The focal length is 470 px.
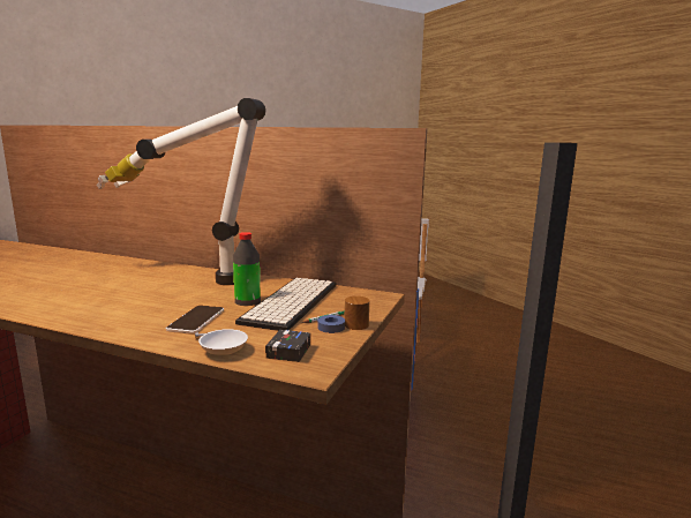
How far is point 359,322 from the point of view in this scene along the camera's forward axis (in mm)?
1052

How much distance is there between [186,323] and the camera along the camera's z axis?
105.0 centimetres

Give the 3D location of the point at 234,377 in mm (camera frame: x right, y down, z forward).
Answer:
(-207, 223, 867)

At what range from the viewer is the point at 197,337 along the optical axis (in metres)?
0.982

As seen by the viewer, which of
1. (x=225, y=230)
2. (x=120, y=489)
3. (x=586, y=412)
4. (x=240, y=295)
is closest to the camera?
(x=240, y=295)

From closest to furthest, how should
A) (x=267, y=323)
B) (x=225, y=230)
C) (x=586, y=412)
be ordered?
(x=267, y=323), (x=225, y=230), (x=586, y=412)

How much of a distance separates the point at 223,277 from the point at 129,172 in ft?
1.347

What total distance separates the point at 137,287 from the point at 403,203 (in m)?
0.800

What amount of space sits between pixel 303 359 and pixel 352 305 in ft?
0.621

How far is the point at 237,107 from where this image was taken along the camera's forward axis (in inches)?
48.60

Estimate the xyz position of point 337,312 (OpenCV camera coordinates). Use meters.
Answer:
(-0.020, 0.130, 1.139)

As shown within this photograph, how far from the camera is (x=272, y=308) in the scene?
3.709ft

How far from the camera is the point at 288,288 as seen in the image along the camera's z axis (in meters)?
1.281

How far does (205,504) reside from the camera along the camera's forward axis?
5.692 feet

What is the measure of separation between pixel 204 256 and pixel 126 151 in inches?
18.94

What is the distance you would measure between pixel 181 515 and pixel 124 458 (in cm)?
46.0

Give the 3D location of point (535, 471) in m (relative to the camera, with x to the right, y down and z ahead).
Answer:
(0.800, 0.893, 1.962)

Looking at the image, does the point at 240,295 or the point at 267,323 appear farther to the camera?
the point at 240,295

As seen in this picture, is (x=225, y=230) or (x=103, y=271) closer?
(x=225, y=230)

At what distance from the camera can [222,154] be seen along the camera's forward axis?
1.545 metres

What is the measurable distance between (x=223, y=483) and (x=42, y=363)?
3.453ft

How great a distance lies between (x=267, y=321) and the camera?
105.4 cm

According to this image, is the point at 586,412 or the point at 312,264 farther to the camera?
the point at 586,412
